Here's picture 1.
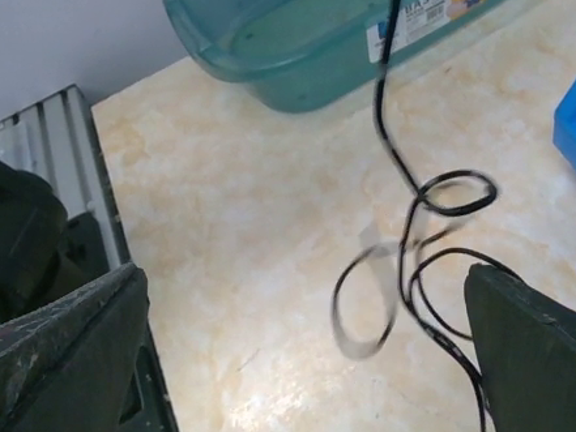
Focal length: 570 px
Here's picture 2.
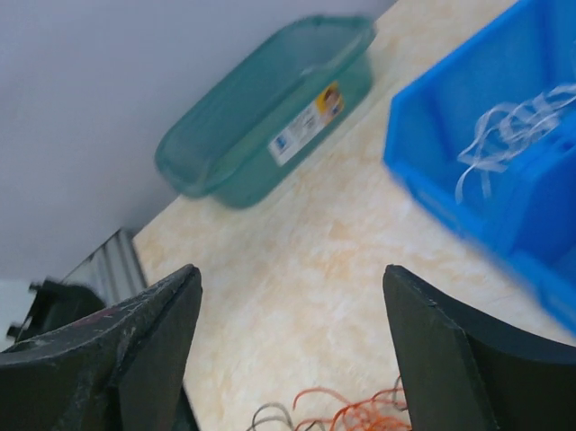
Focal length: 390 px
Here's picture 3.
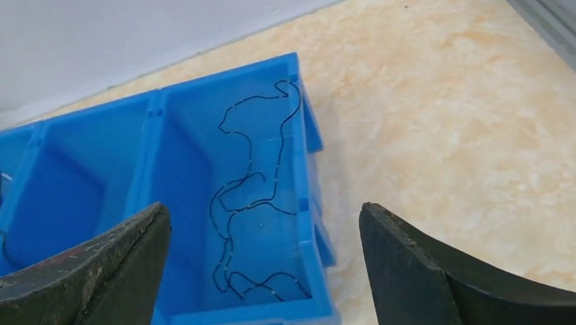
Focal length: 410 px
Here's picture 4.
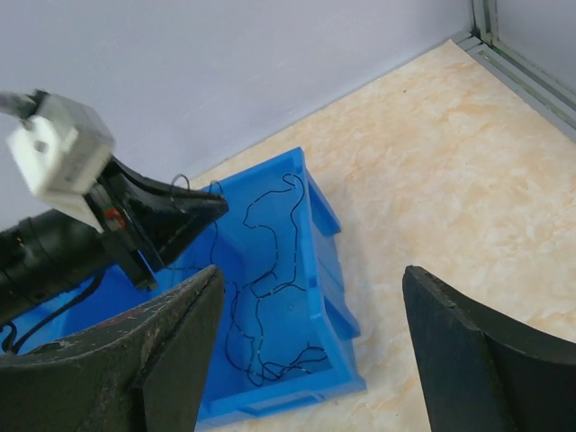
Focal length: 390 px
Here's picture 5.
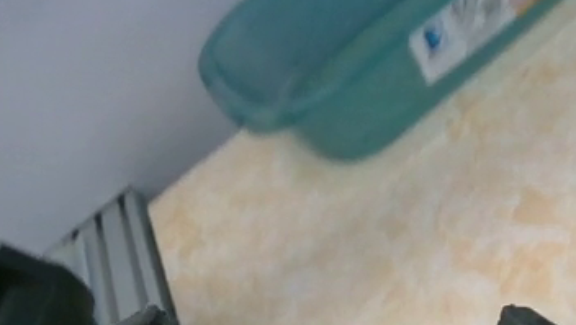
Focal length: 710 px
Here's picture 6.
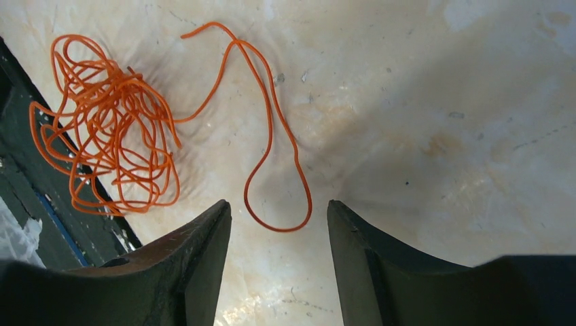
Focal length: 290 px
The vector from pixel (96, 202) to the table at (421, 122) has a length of two hundred forty-one millimetres.
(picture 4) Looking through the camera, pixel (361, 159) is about five hundred thirty-six millimetres away.
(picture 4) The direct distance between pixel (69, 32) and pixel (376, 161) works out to four hundred forty-three millimetres.
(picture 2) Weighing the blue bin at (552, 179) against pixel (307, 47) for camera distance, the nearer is the blue bin at (552, 179).
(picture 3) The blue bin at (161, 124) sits three hundred ninety-seven millimetres from the camera.
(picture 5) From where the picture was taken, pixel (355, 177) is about five hundred thirty-five millimetres away.
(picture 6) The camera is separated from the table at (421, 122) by one hundred thirty-two millimetres.
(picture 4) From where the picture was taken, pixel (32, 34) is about five hundred thirty-eight millimetres away.
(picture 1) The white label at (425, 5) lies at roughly four hundred fifty-five millimetres from the camera.
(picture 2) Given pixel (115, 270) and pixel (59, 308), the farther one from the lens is pixel (115, 270).
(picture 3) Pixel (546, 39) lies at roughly four hundred sixty-six millimetres from the camera.
